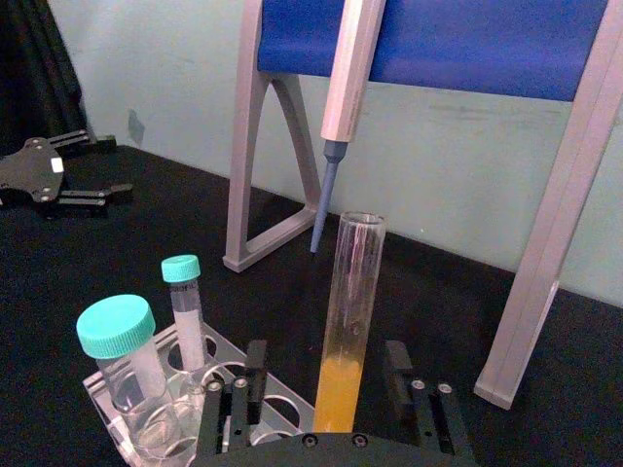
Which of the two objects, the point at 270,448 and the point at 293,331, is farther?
the point at 293,331

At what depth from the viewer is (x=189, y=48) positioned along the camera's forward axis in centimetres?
59.1

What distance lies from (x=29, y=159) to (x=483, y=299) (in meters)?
0.445

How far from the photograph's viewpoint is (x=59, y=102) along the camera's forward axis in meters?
0.868

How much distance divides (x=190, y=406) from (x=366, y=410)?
4.99 inches

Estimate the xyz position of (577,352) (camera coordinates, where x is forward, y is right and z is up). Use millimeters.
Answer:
(313, 221, -98)

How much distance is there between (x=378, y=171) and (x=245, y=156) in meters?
0.171

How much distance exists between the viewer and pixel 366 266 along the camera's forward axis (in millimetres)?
148

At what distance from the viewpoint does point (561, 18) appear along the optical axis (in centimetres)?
21.0

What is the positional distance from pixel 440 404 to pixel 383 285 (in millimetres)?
272

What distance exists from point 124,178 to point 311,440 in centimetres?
68.0

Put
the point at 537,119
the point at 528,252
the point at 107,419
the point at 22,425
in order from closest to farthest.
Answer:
the point at 107,419 → the point at 528,252 → the point at 22,425 → the point at 537,119

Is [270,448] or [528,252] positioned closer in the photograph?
[270,448]

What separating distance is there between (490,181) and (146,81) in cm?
61.8

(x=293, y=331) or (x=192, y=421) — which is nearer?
(x=192, y=421)

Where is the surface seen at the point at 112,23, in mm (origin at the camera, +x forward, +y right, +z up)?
(689, -357, 382)

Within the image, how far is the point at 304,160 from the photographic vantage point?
471mm

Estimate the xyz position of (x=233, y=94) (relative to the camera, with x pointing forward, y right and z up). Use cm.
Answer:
(57.4, -11.4, 20.9)

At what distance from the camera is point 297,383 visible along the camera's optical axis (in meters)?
0.296

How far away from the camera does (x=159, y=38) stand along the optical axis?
626mm

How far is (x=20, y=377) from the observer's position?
30.6 cm

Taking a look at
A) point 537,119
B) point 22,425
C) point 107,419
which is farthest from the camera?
point 537,119

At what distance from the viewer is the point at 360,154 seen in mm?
474
